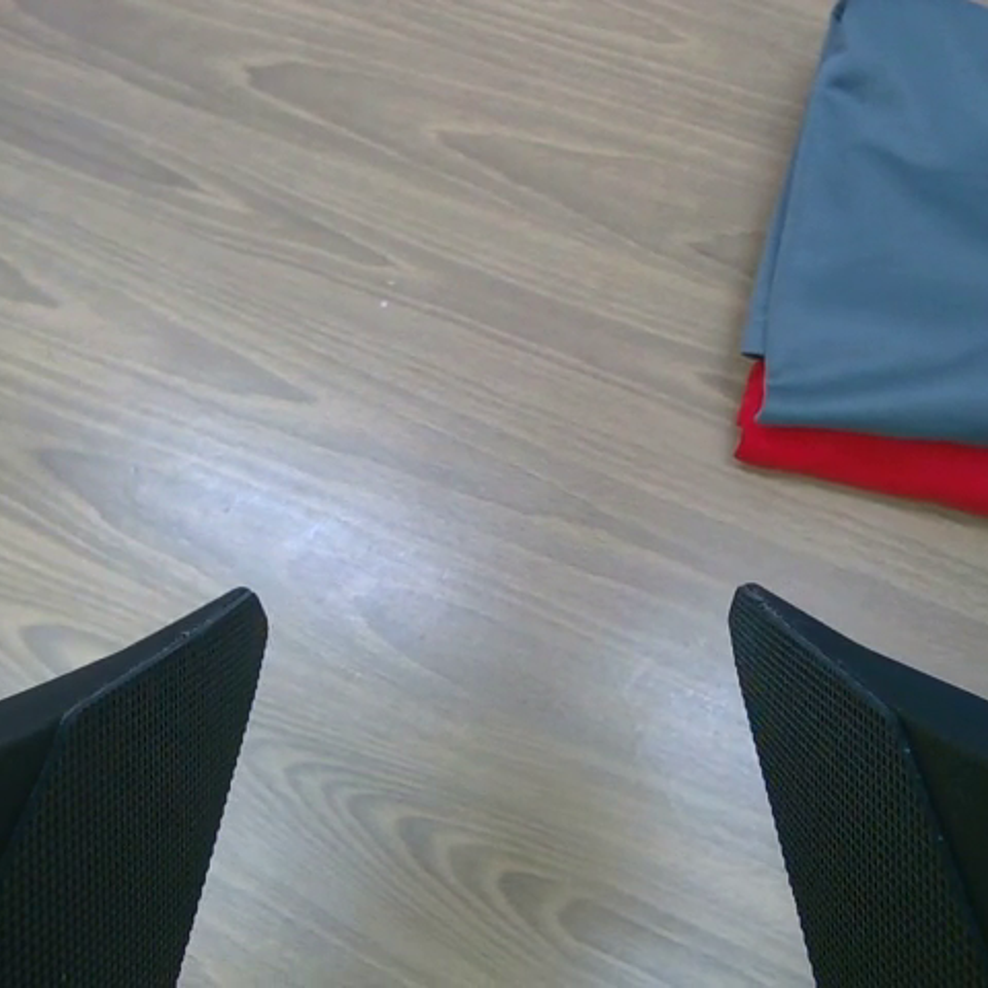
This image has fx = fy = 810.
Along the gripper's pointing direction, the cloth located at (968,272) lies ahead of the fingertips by 16.1 centimeters.
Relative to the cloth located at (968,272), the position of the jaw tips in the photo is lower.
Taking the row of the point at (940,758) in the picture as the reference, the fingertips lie above it.
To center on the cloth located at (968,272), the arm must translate right.
